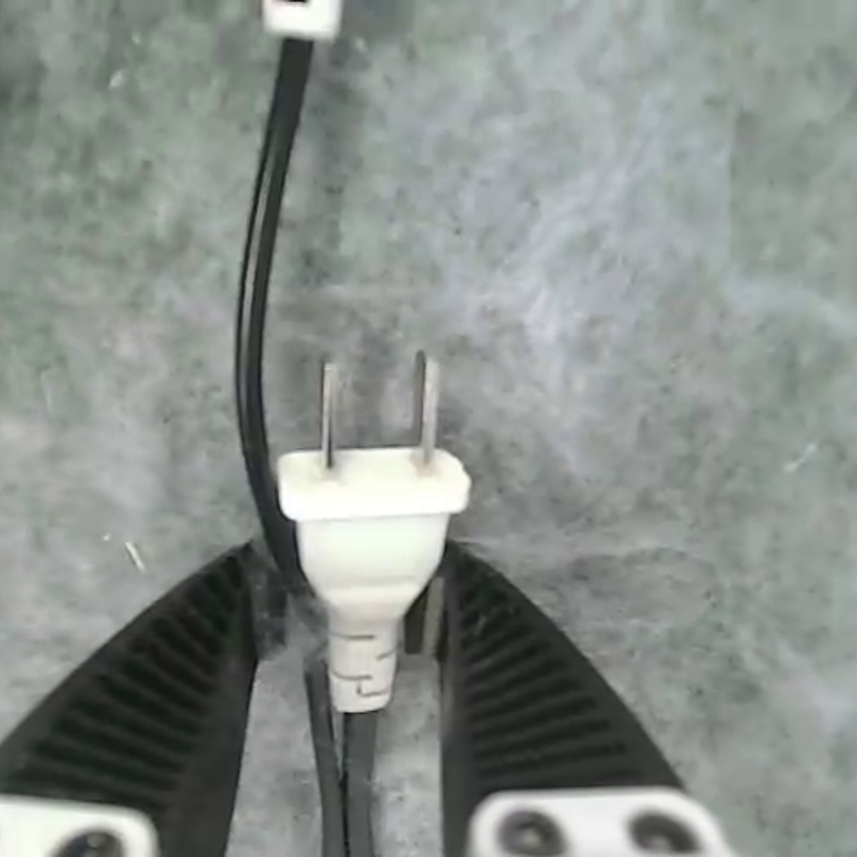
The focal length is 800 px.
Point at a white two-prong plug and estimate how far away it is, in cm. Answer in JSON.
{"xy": [372, 509], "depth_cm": 9.8}
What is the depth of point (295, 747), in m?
0.130
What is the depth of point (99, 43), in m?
0.093
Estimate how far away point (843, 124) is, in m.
0.100
